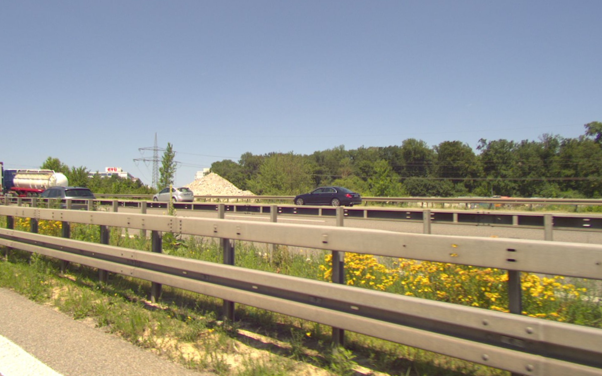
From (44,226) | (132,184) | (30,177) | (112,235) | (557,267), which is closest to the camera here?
(557,267)

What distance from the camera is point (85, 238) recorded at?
9485 millimetres

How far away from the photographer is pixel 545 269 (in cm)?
253

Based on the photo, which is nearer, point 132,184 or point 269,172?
point 132,184

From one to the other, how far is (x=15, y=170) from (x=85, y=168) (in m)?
33.4

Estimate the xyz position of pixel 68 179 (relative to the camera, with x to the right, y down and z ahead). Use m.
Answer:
(-20.83, -0.73, 35.15)

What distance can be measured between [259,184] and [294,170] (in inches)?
250

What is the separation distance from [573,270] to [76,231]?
32.2 ft

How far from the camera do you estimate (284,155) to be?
234ft

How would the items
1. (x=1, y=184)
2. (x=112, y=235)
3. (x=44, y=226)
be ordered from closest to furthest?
(x=112, y=235), (x=44, y=226), (x=1, y=184)

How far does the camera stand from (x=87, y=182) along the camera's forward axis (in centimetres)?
6865

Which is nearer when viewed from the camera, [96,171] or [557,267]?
[557,267]

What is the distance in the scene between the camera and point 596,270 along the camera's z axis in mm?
2397

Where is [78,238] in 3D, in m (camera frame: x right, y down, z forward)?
(-5.92, 1.33, 10.49)

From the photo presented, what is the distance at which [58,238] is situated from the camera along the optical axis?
1051 centimetres

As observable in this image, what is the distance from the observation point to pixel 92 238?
956cm

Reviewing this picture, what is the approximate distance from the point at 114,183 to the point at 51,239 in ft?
188

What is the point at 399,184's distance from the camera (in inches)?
2018

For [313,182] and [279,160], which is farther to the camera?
[313,182]

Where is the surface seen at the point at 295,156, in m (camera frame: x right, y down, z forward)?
(-1.06, -5.42, 73.84)

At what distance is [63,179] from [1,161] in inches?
250

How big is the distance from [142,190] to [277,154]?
23.8 m

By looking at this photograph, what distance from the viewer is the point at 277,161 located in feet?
228
